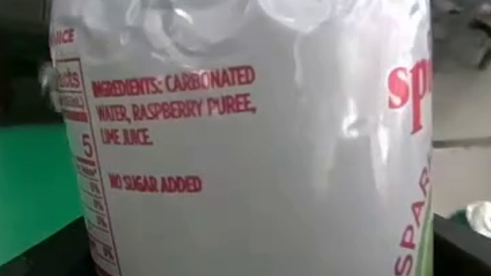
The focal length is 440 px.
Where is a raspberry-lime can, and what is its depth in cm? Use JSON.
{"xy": [242, 150], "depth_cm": 6.1}
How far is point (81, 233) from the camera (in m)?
0.084
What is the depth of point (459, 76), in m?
3.212
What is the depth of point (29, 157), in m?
0.492
